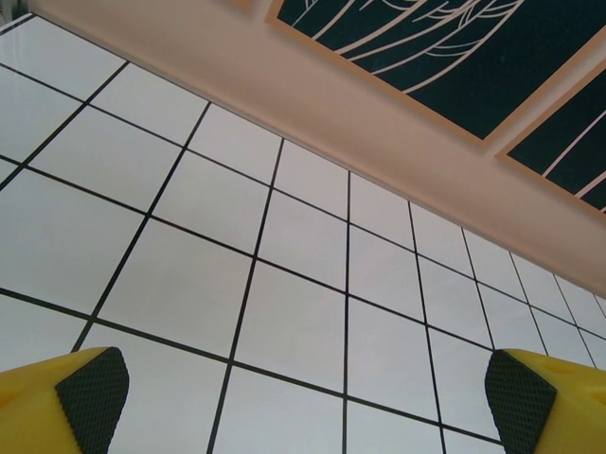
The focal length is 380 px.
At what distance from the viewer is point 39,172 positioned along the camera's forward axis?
0.971 ft

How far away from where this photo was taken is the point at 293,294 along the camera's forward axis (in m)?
0.341

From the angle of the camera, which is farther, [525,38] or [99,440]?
[525,38]

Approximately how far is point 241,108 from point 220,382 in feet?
1.129

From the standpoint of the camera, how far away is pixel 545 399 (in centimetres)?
7.2

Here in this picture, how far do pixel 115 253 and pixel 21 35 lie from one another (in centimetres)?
27.2

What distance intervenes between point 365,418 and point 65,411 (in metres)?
0.274

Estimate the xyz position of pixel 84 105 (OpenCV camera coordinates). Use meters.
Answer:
(-0.210, -0.120, 0.359)

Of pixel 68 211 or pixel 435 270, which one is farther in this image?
pixel 435 270

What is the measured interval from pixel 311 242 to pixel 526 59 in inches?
12.80

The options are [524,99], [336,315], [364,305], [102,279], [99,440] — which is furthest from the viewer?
[524,99]

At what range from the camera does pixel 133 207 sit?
31.8 centimetres

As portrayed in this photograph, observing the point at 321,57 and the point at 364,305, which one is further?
the point at 321,57

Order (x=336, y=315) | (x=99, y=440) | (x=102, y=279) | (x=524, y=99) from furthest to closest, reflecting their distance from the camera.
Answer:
(x=524, y=99)
(x=336, y=315)
(x=102, y=279)
(x=99, y=440)

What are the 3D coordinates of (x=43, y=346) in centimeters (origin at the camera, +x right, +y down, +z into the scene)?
(-15.9, 7.2, 22.8)

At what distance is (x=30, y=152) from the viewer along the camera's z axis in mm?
303

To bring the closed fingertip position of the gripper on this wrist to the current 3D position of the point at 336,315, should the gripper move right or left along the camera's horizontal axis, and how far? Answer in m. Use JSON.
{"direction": "right", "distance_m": 0.032}

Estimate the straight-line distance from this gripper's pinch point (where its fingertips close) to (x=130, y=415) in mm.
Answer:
189

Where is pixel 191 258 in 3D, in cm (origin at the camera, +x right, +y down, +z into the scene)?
(-9.2, 2.5, 31.5)

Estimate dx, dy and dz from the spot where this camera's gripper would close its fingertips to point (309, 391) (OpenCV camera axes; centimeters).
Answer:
(0.5, 9.3, 19.8)

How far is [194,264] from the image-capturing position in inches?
12.28

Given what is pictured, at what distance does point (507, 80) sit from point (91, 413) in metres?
0.513

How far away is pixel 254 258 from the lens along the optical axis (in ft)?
1.134

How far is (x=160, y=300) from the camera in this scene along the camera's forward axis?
280mm

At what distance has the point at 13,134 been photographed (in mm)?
305

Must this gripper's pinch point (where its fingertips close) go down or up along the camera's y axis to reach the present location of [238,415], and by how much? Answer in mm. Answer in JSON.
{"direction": "down", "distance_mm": 95}

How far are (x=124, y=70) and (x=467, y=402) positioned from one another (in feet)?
1.652
